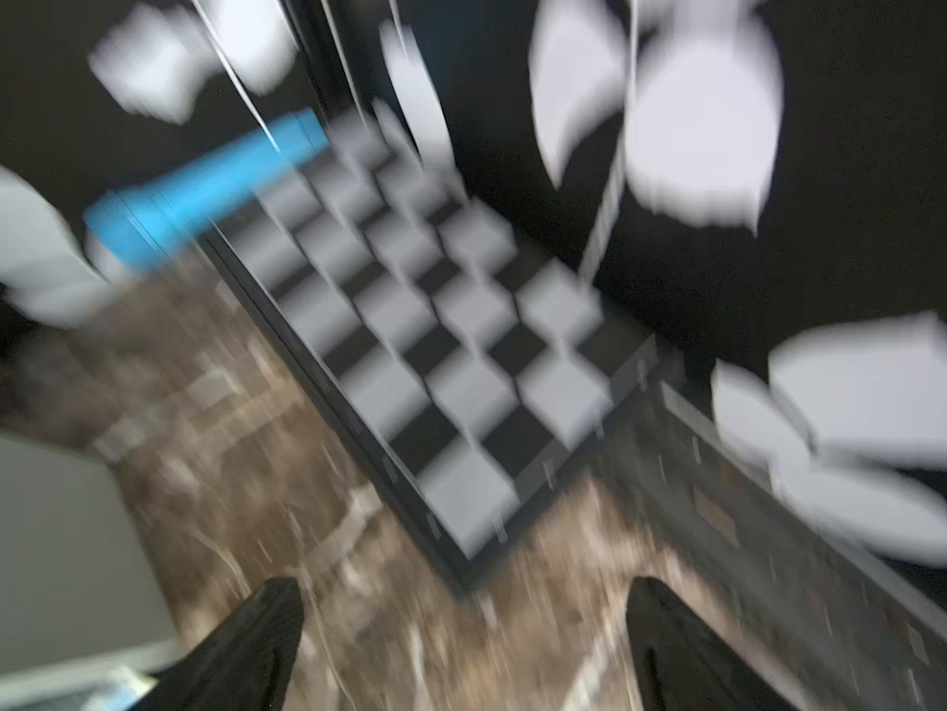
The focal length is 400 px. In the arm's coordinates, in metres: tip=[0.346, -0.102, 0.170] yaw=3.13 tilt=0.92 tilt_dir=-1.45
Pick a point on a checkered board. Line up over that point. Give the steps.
Checkered board: at (472, 364)
Spot straight below the gripper: (503, 582)
Offset right in the picture ≈ -0.013 m
Offset up in the picture ≈ 0.119 m
Picture right, in the arm's axes = (cos(yaw), sin(yaw)) = (cos(3.13), sin(3.13)) = (-1.000, 0.012)
Picture up, in the arm's axes = (-sin(yaw), cos(yaw)) = (-0.012, -1.000)
Move = offset right × picture right + offset up × picture up = -0.013 × (-1.000, 0.012) + 0.119 × (-0.012, -1.000) = (0.012, -0.119) m
Goal = tip + move = (0.346, -0.102) + (0.012, -0.119) = (0.358, -0.221) m
Distance to move = √(0.012² + (-0.119)²) = 0.120 m
Already lined up (within 0.02 m)? 0.120 ≥ 0.02, so no
